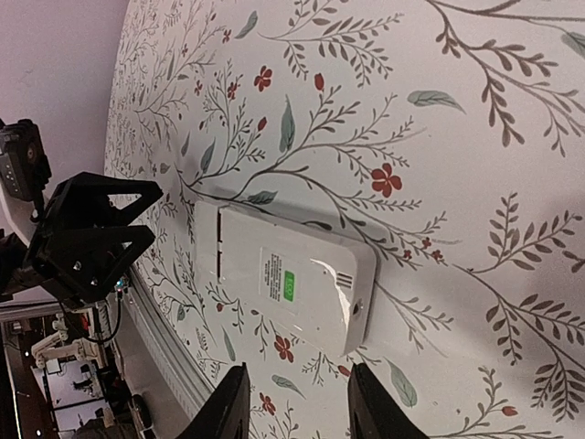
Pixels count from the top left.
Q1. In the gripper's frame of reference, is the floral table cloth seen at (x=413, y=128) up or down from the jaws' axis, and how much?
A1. Up: 71 millimeters

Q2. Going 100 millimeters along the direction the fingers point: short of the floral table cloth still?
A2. No

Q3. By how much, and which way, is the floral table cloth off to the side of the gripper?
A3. Right: 47 millimeters

